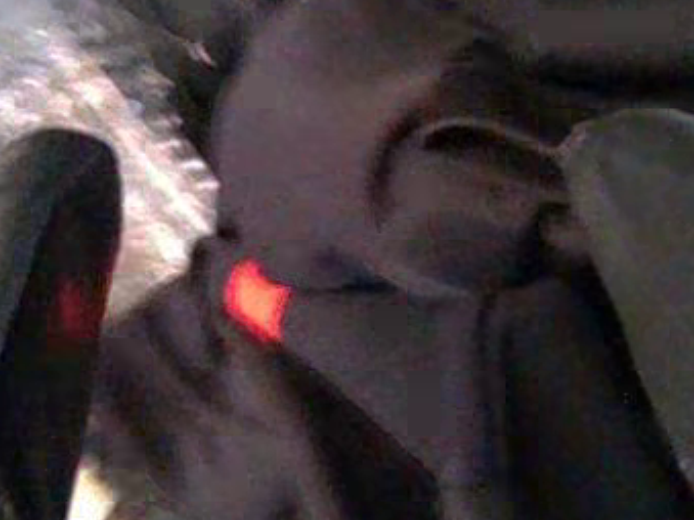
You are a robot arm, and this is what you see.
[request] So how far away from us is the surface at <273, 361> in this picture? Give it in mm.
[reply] 159
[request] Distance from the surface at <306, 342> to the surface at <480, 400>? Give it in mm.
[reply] 53
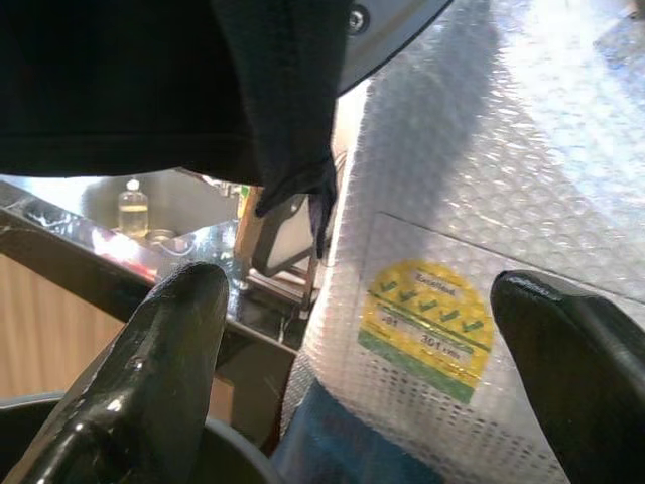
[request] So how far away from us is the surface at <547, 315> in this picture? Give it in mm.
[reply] 79
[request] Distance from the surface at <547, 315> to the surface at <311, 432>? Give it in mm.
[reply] 341
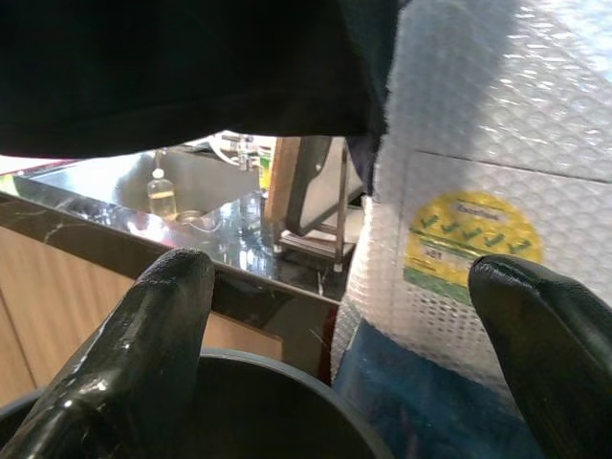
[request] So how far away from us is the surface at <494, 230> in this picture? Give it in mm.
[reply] 231
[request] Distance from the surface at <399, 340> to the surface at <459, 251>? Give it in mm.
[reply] 115
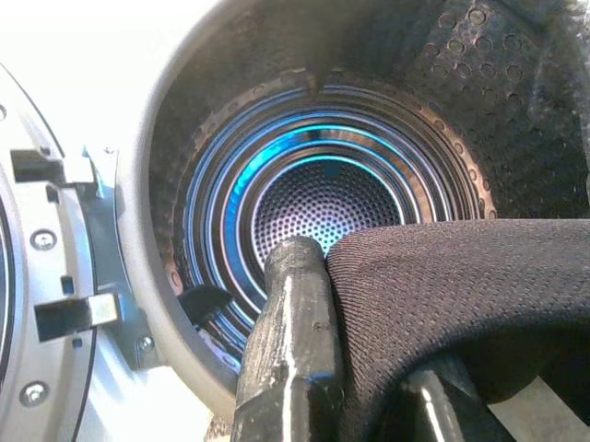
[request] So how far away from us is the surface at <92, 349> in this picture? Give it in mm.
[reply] 215
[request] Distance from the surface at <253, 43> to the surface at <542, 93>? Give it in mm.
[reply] 339
